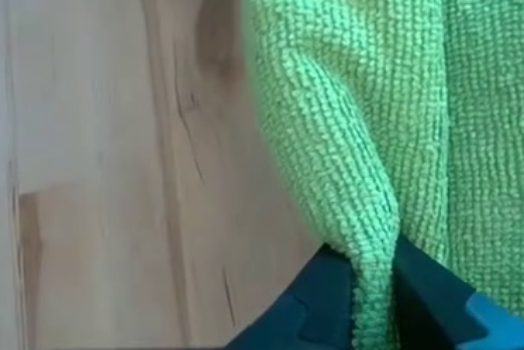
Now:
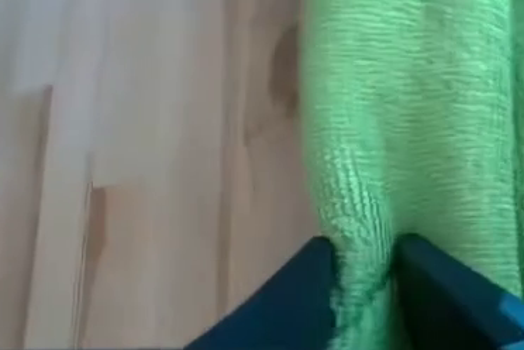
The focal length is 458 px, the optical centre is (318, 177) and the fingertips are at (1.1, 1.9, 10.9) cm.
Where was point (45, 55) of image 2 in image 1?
out of view
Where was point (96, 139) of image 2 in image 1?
[16, 141]
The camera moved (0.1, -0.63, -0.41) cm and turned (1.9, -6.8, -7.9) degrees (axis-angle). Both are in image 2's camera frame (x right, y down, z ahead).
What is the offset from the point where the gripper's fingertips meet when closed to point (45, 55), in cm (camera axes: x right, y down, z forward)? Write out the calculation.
Same point in image 1: out of view, so can't triangulate
Depth ≈ 24.6 cm
Right of the camera = (x - centre x) · depth / focal length = (45 - 318) · 24.6 / 458 = -14.7 cm
Down from the camera = (y - centre y) · depth / focal length = (55 - 177) · 24.6 / 458 = -6.6 cm
From the fingertips = (right, down, depth) - fingertips = (-14.7, -6.6, 24.6) - (1.1, 1.9, 10.9) = (-15.8, -8.5, 13.7) cm
Between the fingers? no
